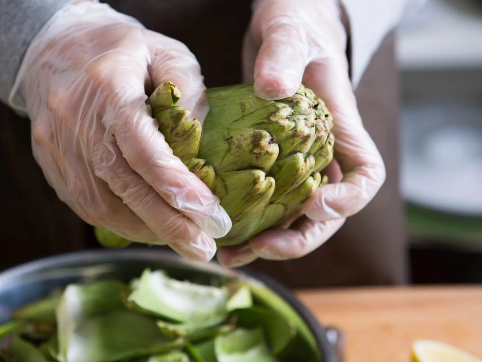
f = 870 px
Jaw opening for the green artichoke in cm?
8.3 centimetres.
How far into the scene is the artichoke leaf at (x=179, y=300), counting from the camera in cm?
51.0 centimetres.
